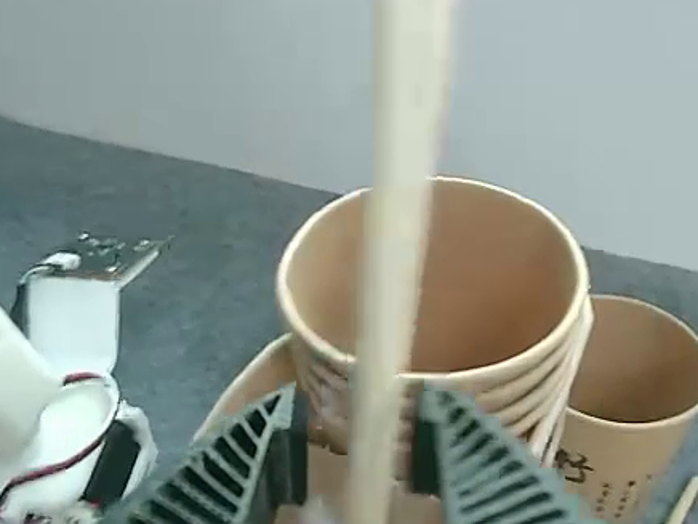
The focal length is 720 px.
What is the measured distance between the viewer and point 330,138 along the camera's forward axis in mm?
534

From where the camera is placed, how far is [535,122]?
0.459 m

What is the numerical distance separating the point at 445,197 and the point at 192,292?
0.978ft

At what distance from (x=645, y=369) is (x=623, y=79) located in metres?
0.187

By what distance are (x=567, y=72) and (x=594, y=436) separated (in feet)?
0.792

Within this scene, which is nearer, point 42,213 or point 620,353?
point 620,353

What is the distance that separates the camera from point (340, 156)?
54.0cm

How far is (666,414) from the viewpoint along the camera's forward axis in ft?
1.019

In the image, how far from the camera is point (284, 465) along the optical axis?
4.50 inches

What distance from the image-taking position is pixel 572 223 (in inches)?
19.23

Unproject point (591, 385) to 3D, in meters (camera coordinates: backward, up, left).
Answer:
(-0.338, -0.058, -0.115)

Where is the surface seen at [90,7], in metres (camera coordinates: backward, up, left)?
(-0.565, 0.196, 0.199)

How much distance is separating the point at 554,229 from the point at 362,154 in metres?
0.355

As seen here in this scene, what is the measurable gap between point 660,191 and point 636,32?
0.333 ft

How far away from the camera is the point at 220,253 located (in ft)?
1.648

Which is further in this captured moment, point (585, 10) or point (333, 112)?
point (333, 112)

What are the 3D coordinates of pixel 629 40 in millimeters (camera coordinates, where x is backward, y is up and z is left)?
(-407, 125, -159)

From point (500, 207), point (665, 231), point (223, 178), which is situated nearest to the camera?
point (500, 207)

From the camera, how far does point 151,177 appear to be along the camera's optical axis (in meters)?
0.588

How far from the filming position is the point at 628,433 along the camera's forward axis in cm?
27.6

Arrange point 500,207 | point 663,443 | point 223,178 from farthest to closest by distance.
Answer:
1. point 223,178
2. point 663,443
3. point 500,207

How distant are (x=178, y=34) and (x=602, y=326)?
382mm

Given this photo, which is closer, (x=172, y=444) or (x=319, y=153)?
(x=172, y=444)
